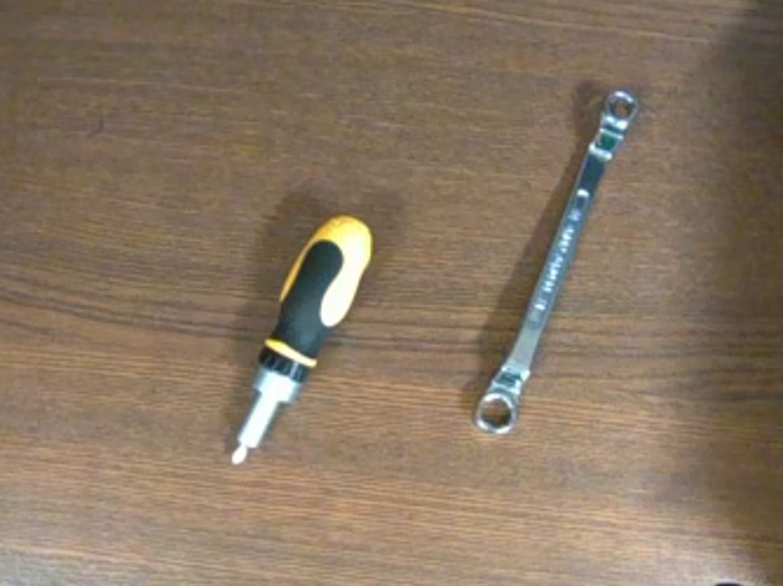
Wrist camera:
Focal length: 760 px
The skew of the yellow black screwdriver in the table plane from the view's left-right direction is 63°.
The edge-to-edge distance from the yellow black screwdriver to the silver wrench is 0.07 m.
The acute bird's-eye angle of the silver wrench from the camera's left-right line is 69°.
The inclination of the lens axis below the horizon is 81°.
